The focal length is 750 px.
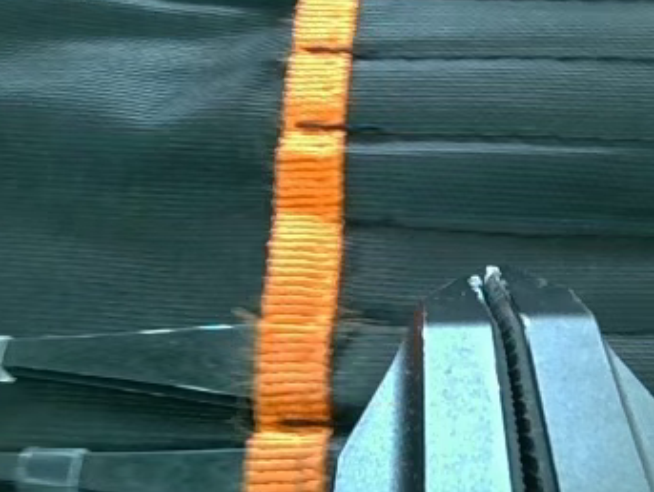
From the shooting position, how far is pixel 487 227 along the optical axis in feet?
0.38

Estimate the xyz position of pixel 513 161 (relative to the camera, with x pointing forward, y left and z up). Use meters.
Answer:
(0.116, -0.030, 0.013)

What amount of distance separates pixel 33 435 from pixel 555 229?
81mm

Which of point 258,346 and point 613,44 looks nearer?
point 258,346

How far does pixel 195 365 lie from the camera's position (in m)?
0.10

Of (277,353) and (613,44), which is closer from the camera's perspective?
(277,353)

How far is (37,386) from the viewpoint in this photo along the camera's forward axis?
10.7cm

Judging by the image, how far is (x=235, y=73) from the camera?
0.427 feet

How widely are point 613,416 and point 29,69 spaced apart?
113 millimetres

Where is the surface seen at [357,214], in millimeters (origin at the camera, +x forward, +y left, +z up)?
(116, -5, 5)

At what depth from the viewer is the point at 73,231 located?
0.388 ft

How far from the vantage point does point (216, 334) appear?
0.10 meters

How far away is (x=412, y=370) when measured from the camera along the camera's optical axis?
0.246 ft

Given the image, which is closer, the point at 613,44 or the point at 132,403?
the point at 132,403

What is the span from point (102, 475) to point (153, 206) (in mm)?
41

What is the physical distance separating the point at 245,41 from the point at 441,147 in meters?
0.04

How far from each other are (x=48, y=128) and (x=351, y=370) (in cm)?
6.5

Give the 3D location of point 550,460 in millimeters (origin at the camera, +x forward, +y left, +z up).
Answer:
(61, -19, -18)

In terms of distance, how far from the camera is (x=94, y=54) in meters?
0.14

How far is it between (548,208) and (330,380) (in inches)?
1.73

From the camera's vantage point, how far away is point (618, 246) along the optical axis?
0.11 metres
